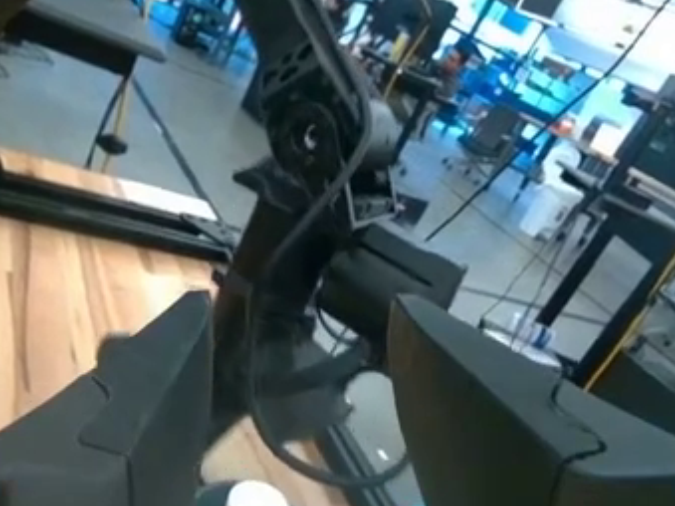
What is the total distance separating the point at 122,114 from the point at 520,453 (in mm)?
1313

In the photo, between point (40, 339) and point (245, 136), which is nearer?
point (40, 339)

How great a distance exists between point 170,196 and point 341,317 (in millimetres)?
536

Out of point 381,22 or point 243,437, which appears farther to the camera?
point 381,22

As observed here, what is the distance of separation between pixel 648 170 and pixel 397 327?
2849mm

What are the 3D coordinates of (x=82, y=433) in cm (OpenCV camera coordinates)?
(-2.5, 1.7, 6.0)

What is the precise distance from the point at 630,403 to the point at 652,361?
21.9 cm

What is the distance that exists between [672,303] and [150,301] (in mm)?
3981

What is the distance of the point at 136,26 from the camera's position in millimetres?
1067

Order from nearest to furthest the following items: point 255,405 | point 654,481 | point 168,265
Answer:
point 654,481, point 255,405, point 168,265

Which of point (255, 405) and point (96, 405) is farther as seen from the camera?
point (255, 405)

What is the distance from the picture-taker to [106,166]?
1.260 m

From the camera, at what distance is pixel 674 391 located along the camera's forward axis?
7.272 ft

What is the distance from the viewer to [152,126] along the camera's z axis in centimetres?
384.2

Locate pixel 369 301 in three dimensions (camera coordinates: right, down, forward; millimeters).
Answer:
(16, 27, 367)

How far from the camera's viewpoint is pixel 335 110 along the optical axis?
360 millimetres

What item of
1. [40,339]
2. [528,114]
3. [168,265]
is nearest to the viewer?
[40,339]

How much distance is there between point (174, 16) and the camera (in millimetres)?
5504

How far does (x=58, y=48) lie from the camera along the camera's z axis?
3.020 ft

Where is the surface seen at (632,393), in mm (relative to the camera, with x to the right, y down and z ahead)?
(977, 472, 2303)

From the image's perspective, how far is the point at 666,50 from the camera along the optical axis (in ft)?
17.041

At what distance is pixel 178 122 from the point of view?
416.7 centimetres

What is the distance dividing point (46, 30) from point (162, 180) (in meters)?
2.333
